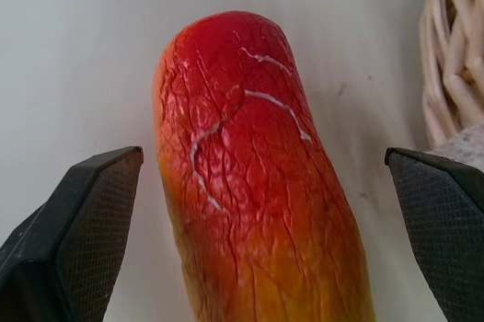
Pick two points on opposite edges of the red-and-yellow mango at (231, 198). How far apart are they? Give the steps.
Real span ≈ 4.3 cm
Edges: (169, 213), (336, 174)
Span in pixels = √((336 - 169)² + (213 - 174)²) = 171 px
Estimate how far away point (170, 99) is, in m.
0.10
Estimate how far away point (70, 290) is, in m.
0.06
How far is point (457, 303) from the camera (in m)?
0.07
